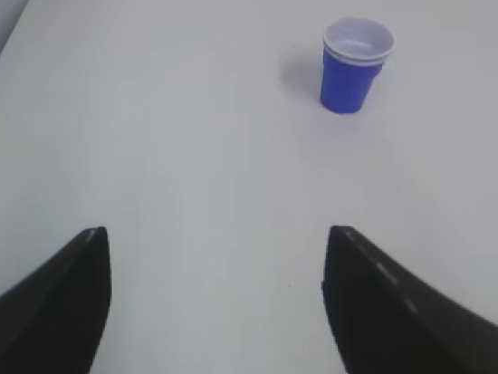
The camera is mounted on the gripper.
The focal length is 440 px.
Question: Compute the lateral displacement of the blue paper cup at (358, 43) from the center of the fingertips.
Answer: Right by 6.4 in.

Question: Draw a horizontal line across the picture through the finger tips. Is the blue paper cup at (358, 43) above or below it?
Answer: Above.

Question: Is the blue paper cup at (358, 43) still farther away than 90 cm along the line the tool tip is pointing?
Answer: Nope.

